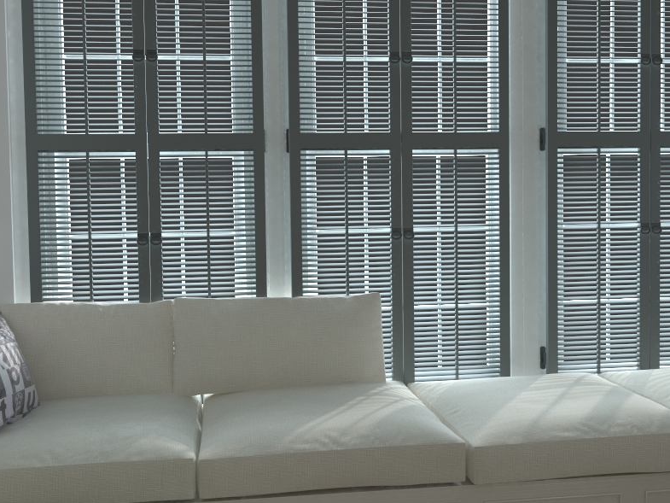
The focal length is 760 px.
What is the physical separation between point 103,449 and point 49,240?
933 mm

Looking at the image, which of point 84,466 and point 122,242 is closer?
point 84,466

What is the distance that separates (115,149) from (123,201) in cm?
19

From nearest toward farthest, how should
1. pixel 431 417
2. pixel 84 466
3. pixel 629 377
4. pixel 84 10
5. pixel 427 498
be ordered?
pixel 84 466 → pixel 427 498 → pixel 431 417 → pixel 84 10 → pixel 629 377

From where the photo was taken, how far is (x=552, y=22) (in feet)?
9.73

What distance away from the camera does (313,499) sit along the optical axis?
2.17 metres

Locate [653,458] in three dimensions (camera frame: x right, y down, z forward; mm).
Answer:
(943, 612, 2294)

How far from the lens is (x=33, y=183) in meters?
2.70

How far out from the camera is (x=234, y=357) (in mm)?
2704

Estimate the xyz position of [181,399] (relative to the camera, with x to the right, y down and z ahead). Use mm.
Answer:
(-538, 516, 2647)

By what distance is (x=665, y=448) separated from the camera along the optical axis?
2.30 meters

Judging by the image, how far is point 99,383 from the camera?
104 inches

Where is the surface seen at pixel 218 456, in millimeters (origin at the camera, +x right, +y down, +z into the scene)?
(-327, 572, 2121)

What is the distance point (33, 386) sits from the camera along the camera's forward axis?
2497 mm

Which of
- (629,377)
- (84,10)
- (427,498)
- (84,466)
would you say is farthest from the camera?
(629,377)

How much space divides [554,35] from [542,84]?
0.19 meters

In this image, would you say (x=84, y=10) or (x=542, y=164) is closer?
(x=84, y=10)

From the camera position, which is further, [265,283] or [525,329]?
[525,329]

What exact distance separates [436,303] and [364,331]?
0.34m

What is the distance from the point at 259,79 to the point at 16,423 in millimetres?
1450

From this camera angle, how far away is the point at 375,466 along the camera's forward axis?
2.19 metres

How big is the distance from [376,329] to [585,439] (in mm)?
858

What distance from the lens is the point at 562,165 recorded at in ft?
10.2
